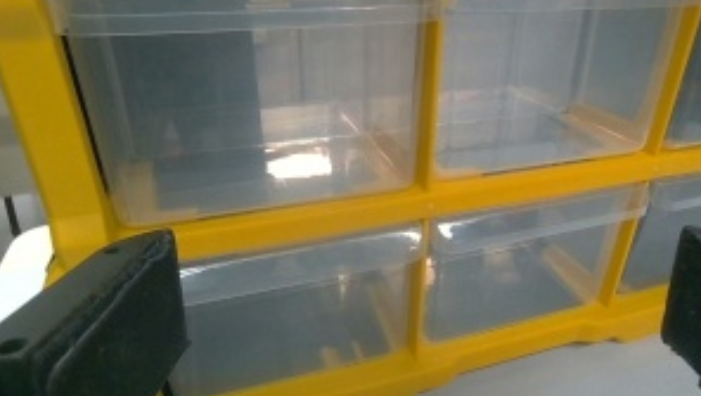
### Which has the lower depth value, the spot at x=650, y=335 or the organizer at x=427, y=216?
The organizer at x=427, y=216

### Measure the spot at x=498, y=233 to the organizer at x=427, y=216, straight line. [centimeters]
Approximately 3.7 centimeters

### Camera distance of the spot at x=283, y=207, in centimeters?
Approximately 20.2 centimeters

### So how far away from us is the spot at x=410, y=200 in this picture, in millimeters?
Approximately 214 millimeters

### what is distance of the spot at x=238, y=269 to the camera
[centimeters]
Approximately 19.8 centimeters

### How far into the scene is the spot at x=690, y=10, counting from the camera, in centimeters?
Approximately 21.1 centimeters

